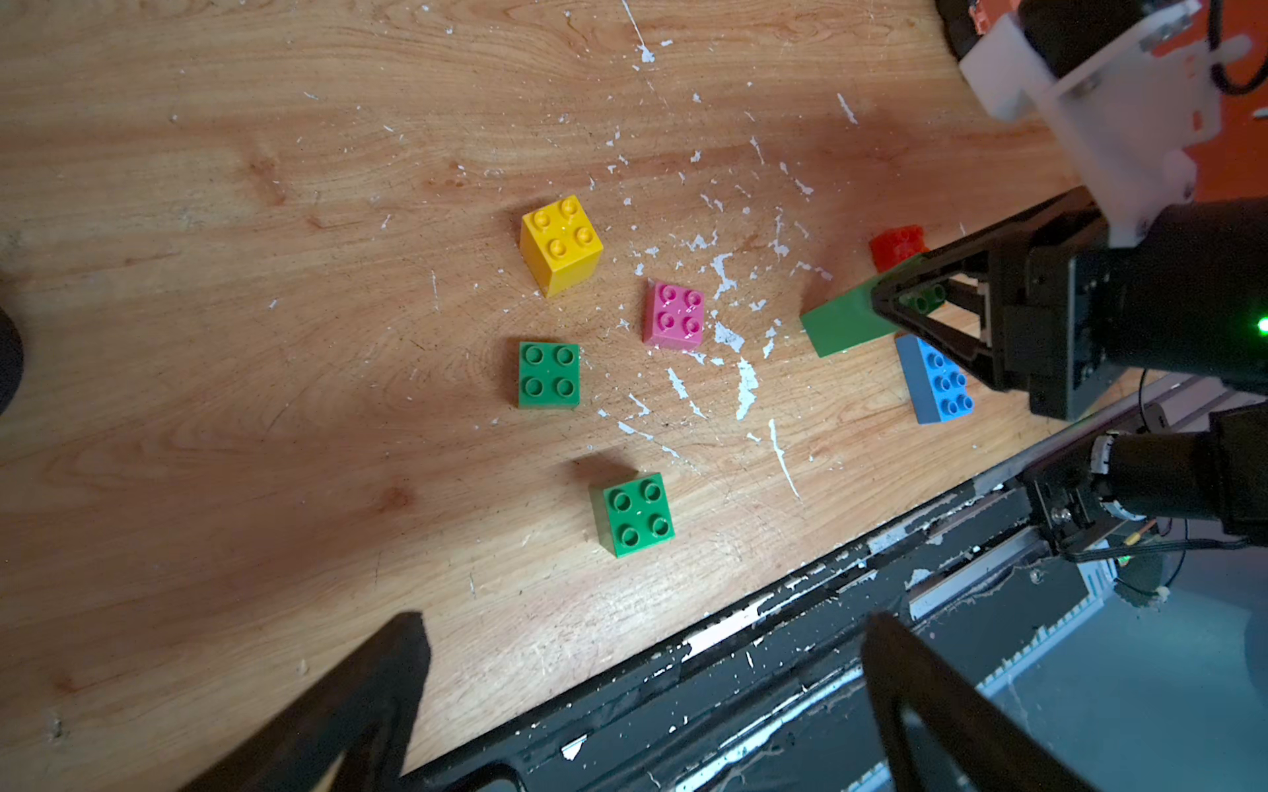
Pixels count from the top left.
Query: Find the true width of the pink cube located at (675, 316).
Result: About 3.7 centimetres, judging by the image.
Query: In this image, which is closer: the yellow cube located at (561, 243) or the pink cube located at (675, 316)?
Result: The yellow cube, by the look of it.
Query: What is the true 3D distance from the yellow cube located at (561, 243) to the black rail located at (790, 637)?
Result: About 25.4 centimetres apart.
